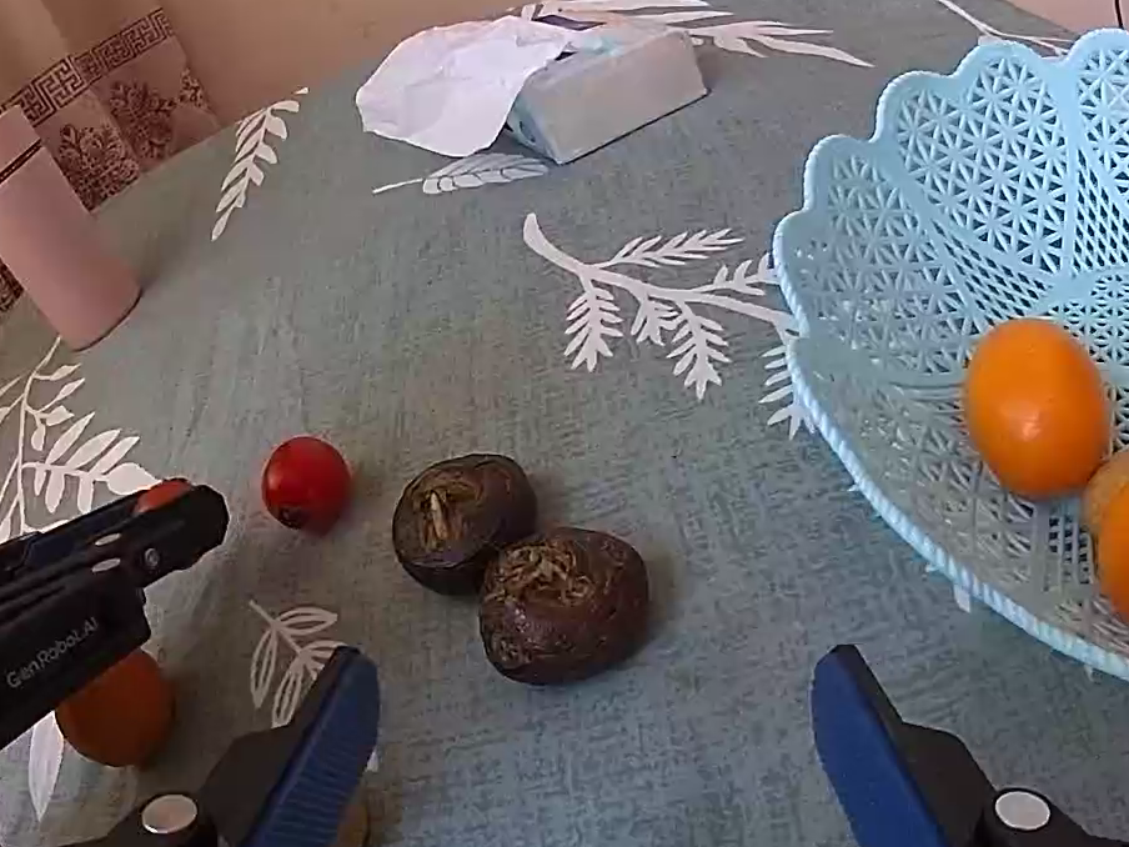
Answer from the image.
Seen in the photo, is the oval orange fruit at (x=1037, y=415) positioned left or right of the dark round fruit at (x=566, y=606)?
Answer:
Right.
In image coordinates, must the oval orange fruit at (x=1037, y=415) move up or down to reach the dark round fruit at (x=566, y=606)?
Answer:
Down.
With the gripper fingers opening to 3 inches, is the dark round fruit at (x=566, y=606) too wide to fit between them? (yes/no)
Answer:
No.
